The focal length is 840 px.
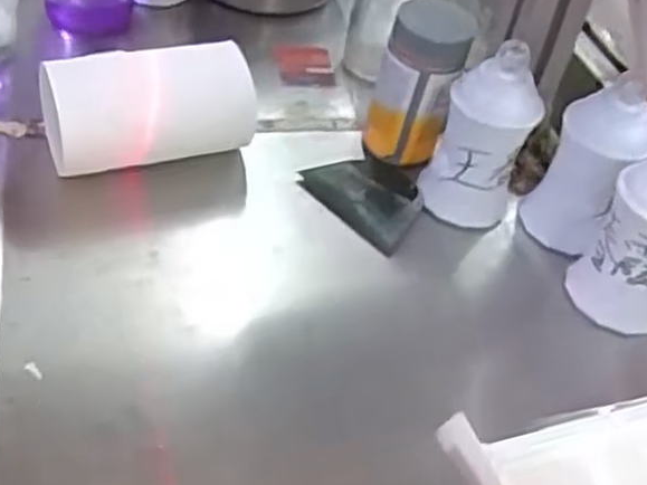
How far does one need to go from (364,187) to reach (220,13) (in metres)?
0.25

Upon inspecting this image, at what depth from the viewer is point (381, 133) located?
0.57 meters

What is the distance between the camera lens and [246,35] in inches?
27.32

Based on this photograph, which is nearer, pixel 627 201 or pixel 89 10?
pixel 627 201

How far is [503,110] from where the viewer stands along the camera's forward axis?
0.51m

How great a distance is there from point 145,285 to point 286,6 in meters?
0.29

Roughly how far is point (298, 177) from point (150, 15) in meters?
0.23

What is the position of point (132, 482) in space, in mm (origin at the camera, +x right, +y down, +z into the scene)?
(-119, 147, 523)

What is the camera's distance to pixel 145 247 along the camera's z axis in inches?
20.98

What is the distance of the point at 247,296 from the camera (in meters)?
0.55

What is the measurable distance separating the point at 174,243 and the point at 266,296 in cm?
6.9

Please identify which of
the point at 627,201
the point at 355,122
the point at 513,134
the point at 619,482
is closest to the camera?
the point at 619,482

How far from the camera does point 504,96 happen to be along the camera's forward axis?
0.51 m

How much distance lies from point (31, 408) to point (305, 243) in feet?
0.69

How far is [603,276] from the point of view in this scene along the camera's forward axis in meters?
0.50

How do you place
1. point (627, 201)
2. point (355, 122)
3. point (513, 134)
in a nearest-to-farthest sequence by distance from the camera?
1. point (627, 201)
2. point (513, 134)
3. point (355, 122)

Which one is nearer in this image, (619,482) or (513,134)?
(619,482)

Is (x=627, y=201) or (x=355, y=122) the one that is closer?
(x=627, y=201)

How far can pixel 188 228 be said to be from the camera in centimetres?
53.9

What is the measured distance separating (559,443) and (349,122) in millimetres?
315

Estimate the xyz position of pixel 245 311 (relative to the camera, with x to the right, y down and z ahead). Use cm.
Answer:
(-5.2, 4.4, 55.0)

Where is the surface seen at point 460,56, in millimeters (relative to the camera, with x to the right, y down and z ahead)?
(85, -116, 520)

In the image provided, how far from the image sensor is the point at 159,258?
0.54 meters
